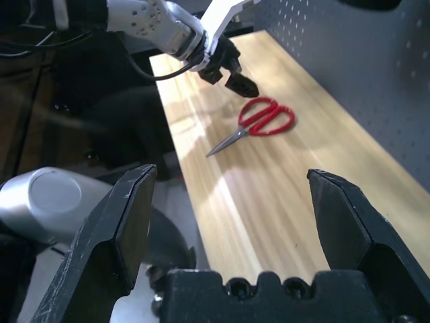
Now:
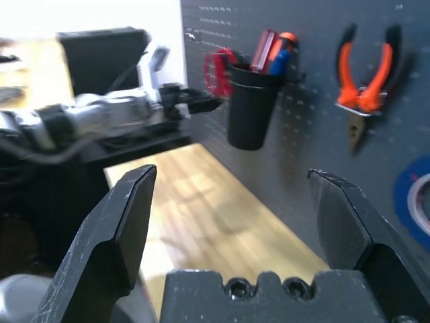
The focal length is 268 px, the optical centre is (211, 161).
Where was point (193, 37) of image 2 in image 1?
out of view
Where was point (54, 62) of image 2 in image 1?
out of view
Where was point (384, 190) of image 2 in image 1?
out of view
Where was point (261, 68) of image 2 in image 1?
out of view
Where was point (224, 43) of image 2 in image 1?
out of view
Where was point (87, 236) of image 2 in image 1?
on the gripper
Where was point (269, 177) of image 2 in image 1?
[373, 76]
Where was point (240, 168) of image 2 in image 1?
[324, 63]
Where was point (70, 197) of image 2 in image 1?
[115, 93]
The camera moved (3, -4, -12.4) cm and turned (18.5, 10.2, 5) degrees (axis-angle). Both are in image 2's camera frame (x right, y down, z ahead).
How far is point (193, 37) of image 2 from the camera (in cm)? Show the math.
Same point in image 1: out of view, so can't triangulate
Depth ≈ 68.1 cm
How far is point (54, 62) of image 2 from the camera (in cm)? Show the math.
Same point in image 1: out of view, so can't triangulate
Depth ≈ 150.3 cm
